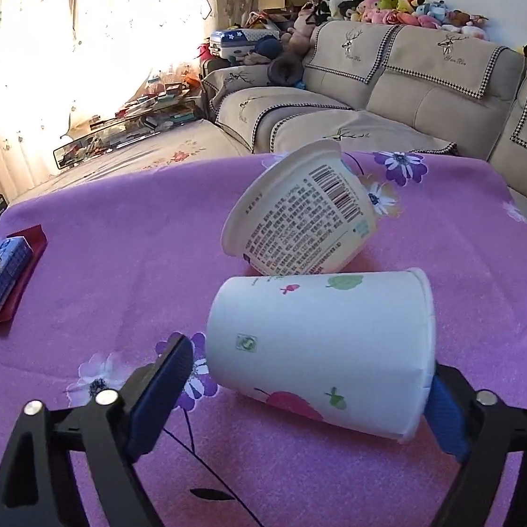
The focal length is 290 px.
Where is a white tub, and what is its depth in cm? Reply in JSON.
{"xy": [303, 217], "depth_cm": 12.7}
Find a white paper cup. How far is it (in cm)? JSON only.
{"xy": [323, 345], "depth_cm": 9.4}
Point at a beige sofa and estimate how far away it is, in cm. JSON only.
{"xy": [416, 105], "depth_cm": 110.9}
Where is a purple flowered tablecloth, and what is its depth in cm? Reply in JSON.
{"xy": [345, 495], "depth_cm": 9.8}
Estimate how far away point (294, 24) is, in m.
1.648
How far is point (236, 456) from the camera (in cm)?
11.2
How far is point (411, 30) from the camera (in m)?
1.035
